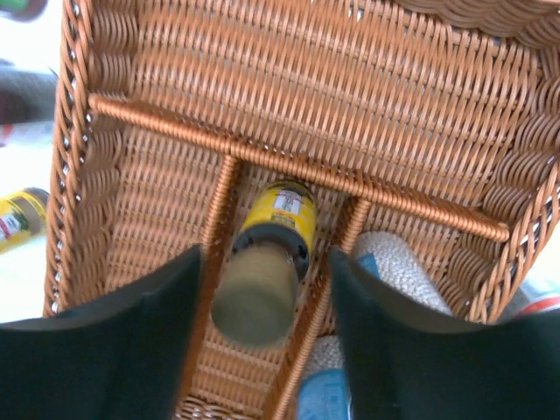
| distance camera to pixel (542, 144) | 8 inches |
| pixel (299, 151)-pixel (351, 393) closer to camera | pixel (351, 393) |
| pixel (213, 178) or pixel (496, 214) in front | pixel (496, 214) |
